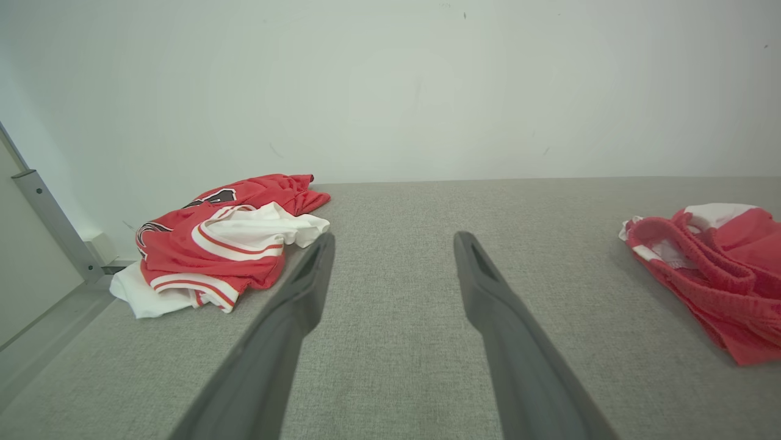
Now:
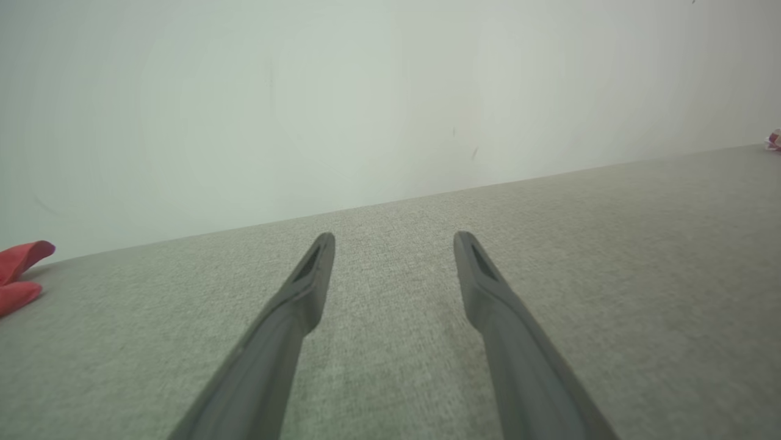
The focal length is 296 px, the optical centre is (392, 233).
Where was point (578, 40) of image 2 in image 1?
[652, 110]
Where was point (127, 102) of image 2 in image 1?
[351, 125]
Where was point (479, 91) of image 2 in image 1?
[566, 140]
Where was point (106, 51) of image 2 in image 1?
[349, 97]
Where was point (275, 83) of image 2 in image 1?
[433, 123]
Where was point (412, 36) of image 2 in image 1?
[524, 102]
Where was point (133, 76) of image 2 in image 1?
[359, 112]
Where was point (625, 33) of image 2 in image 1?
[694, 108]
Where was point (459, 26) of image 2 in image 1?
[558, 97]
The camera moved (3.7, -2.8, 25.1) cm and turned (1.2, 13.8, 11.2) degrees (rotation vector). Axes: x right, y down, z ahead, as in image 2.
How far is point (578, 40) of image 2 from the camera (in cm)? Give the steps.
Same point in image 1: (652, 110)
Lens distortion: too large to triangulate
Depth by eye ≈ 41.9 cm
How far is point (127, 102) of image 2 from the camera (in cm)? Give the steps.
Same point in image 1: (351, 125)
Lens distortion: too large to triangulate
Depth by eye ≈ 32.4 cm
